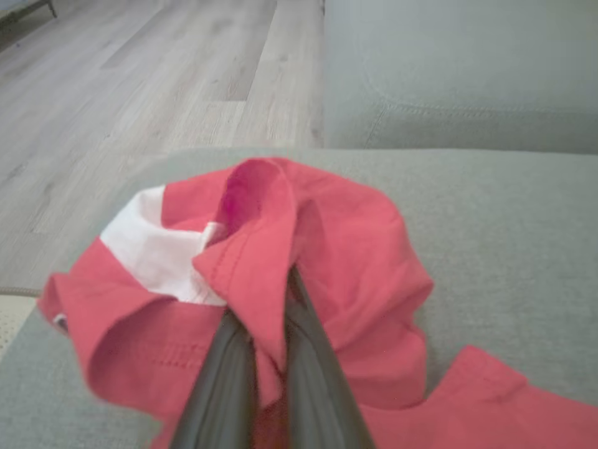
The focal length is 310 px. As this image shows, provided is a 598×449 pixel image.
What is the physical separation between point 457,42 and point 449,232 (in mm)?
368

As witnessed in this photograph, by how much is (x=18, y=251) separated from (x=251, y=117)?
28.92 inches

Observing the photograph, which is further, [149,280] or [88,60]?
[88,60]

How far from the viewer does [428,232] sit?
20.4cm

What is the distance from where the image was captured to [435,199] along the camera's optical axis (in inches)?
8.92

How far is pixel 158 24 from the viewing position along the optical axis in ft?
5.276

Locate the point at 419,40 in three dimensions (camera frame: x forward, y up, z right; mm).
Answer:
(454, 260, 169)

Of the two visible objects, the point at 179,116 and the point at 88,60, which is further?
the point at 88,60

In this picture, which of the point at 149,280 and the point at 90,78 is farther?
the point at 90,78

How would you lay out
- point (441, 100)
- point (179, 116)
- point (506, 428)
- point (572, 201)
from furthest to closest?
1. point (179, 116)
2. point (441, 100)
3. point (572, 201)
4. point (506, 428)

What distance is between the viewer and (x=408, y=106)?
0.394m

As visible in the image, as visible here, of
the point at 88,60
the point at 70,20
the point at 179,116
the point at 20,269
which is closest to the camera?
the point at 20,269

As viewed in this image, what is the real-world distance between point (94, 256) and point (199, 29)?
1.767 m

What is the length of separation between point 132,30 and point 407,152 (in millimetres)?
1884

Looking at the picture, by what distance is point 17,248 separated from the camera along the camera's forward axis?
64.6 centimetres

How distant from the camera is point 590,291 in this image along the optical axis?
0.172 meters

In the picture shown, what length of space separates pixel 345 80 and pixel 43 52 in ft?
5.870

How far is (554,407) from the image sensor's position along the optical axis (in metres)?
0.130

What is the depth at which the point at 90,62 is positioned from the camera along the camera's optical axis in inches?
51.59

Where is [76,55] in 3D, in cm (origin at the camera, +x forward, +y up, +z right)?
(137.3, 82.2, -107.4)

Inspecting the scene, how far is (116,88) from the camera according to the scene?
3.739ft

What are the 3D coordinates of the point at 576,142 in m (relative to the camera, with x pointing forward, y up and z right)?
(0.387, 0.097, 0.330)

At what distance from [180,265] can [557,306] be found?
0.626 ft
